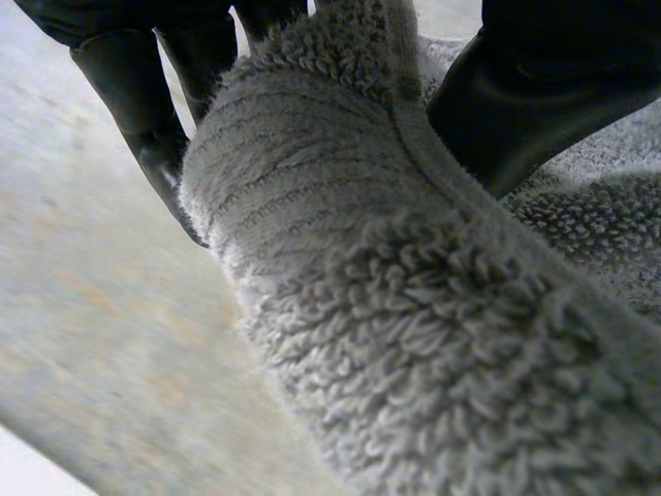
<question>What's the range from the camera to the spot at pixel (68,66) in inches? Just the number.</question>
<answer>26.0</answer>
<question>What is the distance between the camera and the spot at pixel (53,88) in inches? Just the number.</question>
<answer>25.8</answer>
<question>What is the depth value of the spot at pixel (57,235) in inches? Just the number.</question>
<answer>24.9</answer>
